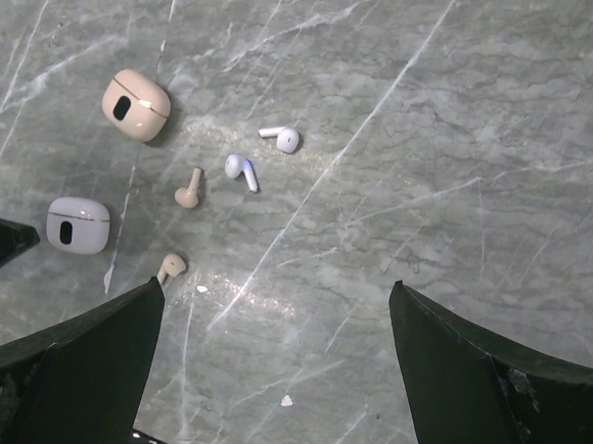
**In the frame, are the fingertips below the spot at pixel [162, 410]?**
No.

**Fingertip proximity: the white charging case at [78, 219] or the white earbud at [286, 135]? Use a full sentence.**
Comparing the white charging case at [78, 219] with the white earbud at [286, 135], the fingertips are nearer to the white earbud.

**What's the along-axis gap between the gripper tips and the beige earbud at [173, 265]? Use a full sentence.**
The forward offset of the beige earbud at [173, 265] from the gripper's fingertips along the approach axis is 102 mm.

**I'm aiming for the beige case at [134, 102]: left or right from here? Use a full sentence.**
With the gripper as reference, the beige case at [134, 102] sits to the left.

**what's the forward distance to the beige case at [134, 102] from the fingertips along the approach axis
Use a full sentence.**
Along where the gripper points, the separation between its tips and the beige case at [134, 102] is 189 mm.

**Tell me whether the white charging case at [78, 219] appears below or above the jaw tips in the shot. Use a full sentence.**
The white charging case at [78, 219] appears above the jaw tips in the shot.

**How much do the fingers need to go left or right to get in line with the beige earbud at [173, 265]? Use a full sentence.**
To line the gripper up with the beige earbud at [173, 265], it needs to move 84 mm left.

